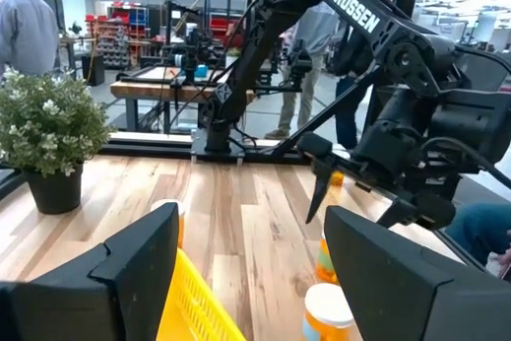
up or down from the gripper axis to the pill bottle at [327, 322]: Down.
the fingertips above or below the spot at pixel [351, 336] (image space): Above.
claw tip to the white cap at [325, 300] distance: 21cm.
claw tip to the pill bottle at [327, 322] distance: 21cm.
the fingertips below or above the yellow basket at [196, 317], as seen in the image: Above.
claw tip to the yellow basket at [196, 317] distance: 24cm.
